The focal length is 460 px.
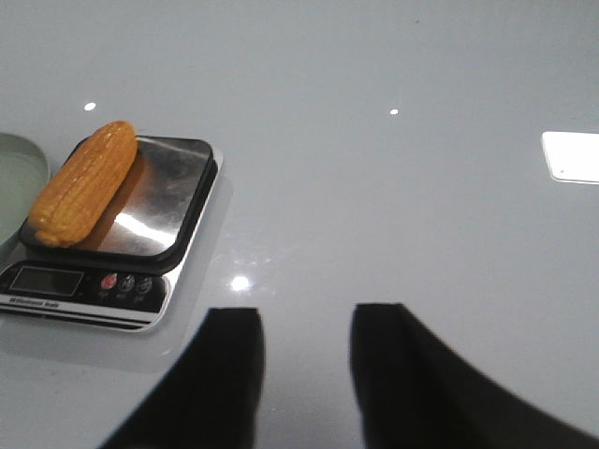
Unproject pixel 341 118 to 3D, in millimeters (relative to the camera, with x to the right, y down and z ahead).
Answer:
(50, -107, 519)

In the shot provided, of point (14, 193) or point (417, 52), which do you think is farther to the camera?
point (417, 52)

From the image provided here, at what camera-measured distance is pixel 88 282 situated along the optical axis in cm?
36.2

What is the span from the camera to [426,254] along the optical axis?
0.39m

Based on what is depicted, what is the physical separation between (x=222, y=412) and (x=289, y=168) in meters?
0.40

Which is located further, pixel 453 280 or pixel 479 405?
pixel 453 280

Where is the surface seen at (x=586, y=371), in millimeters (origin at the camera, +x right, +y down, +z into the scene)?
(200, 110, 321)

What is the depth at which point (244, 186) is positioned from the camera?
456 millimetres

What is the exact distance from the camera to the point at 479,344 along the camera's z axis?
338 millimetres

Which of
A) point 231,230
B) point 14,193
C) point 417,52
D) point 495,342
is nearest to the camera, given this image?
point 495,342

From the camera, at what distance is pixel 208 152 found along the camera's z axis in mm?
434

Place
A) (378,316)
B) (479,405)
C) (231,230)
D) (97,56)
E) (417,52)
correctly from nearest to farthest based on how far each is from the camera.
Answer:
(479,405) < (378,316) < (231,230) < (417,52) < (97,56)

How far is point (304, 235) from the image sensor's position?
0.41m

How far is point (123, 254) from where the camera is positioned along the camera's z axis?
36.3cm

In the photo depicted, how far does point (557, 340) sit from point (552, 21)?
0.48 metres

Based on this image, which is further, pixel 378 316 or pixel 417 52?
pixel 417 52

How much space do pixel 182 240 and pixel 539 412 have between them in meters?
0.33

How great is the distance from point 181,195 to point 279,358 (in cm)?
16.1

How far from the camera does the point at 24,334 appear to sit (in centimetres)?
36.4

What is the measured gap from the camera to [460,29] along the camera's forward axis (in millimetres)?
627

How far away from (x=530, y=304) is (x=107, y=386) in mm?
321

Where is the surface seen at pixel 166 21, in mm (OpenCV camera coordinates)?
(-195, -286, 693)

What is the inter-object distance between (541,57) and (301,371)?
48.9 cm
